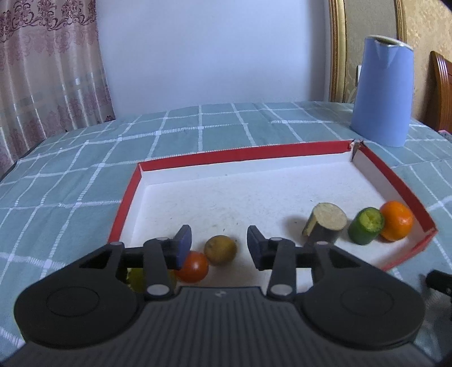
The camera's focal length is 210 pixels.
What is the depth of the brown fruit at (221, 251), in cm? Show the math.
Actual span ≈ 2.5 cm
Edge pixels: (212, 236), (228, 262)
Span in the image = √((228 − 212)² + (262 − 236)²) = 31 px
Depth = focal length × actual span ÷ span in the image = 210 × 2.5 ÷ 31 = 16.9 cm
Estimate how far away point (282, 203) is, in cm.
22.5
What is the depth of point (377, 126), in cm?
33.6
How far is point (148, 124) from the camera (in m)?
0.484
